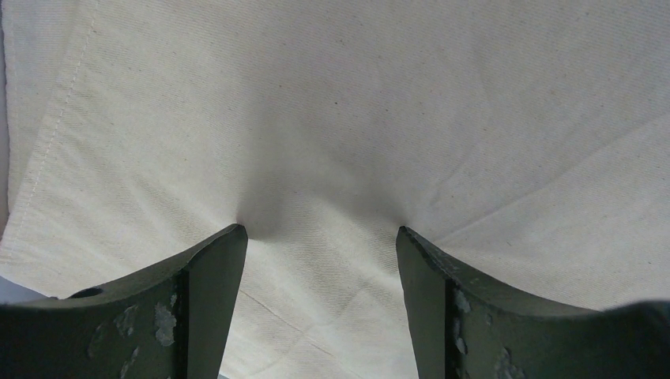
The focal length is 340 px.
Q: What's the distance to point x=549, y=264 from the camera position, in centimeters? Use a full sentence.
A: The estimated depth of point x=549, y=264 from the camera is 14.1 centimeters.
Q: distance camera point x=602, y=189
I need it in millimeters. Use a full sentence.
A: Point x=602, y=189 lies at roughly 121 millimeters from the camera.
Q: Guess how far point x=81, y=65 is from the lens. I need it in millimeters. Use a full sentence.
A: The distance between the lens and point x=81, y=65 is 127 millimeters.
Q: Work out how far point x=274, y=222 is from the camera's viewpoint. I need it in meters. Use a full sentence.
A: Point x=274, y=222 sits 0.152 meters from the camera.
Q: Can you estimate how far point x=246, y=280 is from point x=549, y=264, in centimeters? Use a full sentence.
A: Taking depth into account, point x=549, y=264 and point x=246, y=280 are 14.0 centimeters apart.
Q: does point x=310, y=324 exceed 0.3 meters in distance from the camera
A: No.
